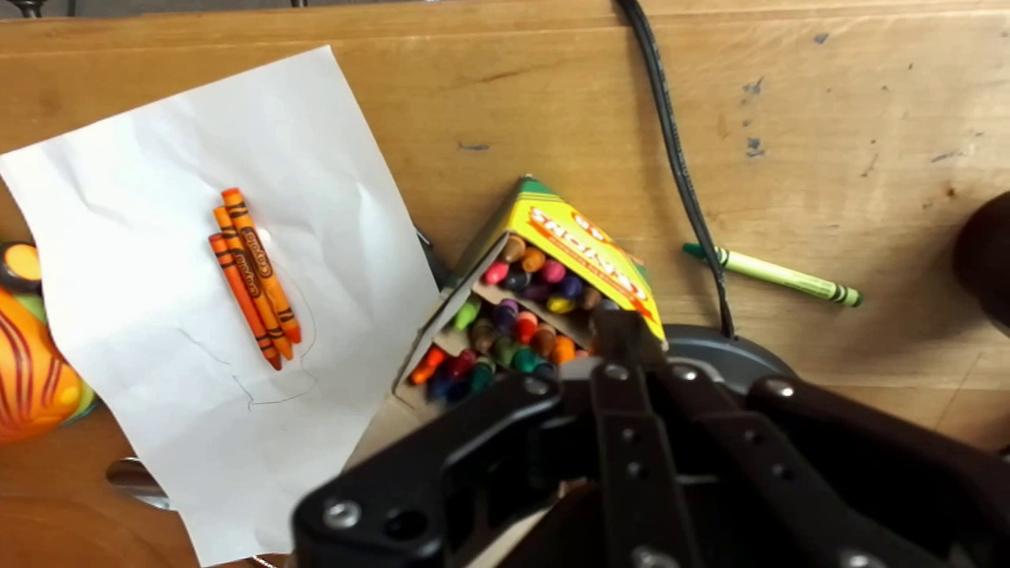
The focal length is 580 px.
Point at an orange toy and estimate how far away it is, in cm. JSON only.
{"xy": [237, 207], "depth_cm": 28.8}
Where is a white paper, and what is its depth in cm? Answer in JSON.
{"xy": [243, 431], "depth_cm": 35.2}
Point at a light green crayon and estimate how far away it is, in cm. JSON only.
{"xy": [742, 263], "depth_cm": 27.7}
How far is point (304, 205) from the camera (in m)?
0.284
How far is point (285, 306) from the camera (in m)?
0.311
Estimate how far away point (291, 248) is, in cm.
30.1
